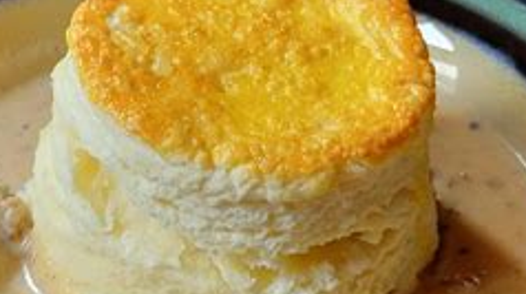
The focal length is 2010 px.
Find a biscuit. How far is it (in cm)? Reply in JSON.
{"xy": [237, 147], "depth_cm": 37.7}
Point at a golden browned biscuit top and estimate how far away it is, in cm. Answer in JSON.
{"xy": [255, 58], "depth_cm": 39.7}
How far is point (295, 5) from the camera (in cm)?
41.2
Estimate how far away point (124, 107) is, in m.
0.384
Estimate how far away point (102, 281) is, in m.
0.403
